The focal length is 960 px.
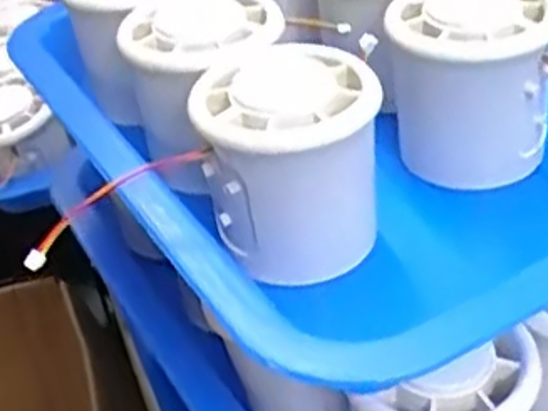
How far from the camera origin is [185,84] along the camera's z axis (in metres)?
0.302

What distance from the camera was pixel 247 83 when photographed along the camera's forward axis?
0.957ft

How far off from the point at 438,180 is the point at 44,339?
0.734 metres

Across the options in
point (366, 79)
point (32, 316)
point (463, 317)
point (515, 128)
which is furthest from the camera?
point (32, 316)

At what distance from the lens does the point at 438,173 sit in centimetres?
33.7

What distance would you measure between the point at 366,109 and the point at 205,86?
0.052m

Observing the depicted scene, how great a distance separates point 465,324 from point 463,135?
0.098 metres

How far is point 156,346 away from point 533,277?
0.533ft

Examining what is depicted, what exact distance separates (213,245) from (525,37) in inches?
4.69

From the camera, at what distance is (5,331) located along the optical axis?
38.25 inches

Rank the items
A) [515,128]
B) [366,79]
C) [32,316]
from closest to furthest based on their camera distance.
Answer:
[366,79] → [515,128] → [32,316]

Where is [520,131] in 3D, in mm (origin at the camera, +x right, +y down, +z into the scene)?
(83, -25, 322)

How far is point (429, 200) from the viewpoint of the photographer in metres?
0.333

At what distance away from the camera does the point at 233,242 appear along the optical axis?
1.003 feet

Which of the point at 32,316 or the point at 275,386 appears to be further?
the point at 32,316

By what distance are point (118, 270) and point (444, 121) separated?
15.1 cm

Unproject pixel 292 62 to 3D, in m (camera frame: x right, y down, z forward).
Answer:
(0.006, -0.045, 0.300)

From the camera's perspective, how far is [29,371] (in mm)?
1027

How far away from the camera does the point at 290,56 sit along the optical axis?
307 mm

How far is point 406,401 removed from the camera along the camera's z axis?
0.900ft

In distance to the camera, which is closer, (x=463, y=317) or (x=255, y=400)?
(x=463, y=317)

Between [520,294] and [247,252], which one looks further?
[247,252]

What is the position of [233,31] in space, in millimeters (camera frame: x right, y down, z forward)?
(-14, -59, 320)
